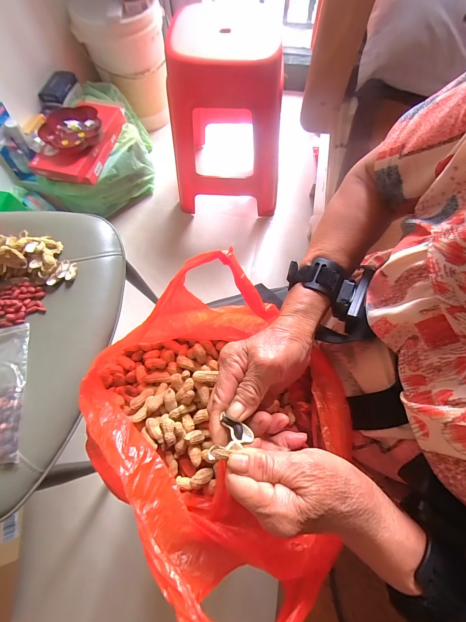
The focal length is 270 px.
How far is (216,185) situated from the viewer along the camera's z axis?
34.76 inches

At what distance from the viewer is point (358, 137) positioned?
0.65 meters

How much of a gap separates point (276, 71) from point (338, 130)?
20.4 cm

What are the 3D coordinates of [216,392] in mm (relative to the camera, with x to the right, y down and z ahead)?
(-15, 70, 241)

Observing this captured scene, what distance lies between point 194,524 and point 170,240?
85.1 centimetres

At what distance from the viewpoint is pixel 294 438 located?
264mm

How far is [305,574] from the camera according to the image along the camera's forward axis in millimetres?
244

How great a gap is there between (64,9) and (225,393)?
4.425 ft

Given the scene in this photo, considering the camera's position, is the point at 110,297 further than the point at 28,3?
No

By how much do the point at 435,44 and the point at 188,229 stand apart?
2.593 ft

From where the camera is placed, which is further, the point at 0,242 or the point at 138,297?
the point at 138,297

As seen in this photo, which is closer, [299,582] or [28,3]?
[299,582]

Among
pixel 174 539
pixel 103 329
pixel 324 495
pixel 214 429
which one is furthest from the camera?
pixel 103 329

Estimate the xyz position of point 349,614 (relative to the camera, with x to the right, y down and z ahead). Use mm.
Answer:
(148, 381, 363)

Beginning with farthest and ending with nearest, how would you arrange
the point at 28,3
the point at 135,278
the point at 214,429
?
1. the point at 28,3
2. the point at 135,278
3. the point at 214,429

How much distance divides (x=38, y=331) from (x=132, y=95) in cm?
106.9

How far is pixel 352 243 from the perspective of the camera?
10.88 inches

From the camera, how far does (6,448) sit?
34.8 cm

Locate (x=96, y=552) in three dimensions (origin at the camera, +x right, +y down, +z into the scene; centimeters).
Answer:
(-33.9, 59.6, 71.0)

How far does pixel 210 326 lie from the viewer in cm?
34.8

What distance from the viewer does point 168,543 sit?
268 mm

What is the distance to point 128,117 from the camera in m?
1.01

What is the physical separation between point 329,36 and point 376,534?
2.712 feet
